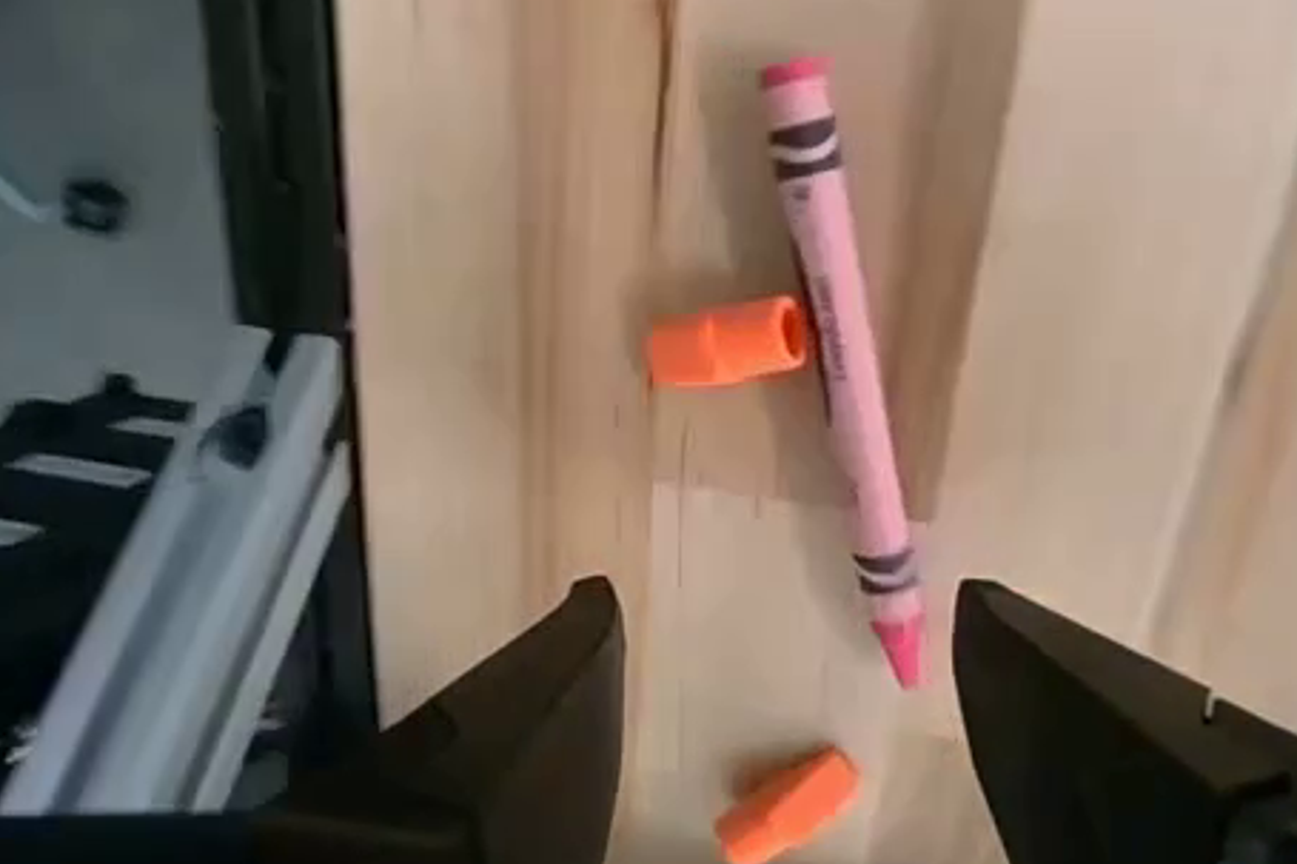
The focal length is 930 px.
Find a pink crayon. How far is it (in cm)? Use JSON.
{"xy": [802, 124], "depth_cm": 11.8}
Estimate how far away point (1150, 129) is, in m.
0.115
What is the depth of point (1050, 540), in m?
0.136
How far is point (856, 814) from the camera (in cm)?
16.1
